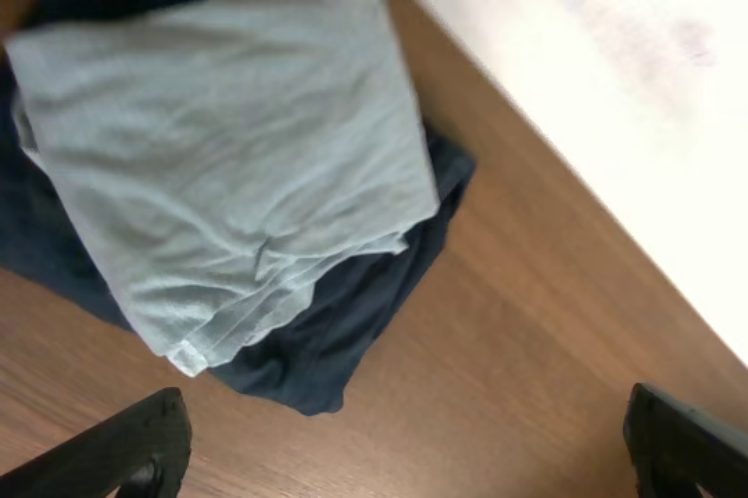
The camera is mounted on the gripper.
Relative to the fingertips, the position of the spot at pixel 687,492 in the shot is lower.
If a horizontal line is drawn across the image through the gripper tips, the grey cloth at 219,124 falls above it.
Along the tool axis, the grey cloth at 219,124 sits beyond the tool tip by 6.6 inches.
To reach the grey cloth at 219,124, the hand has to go left.
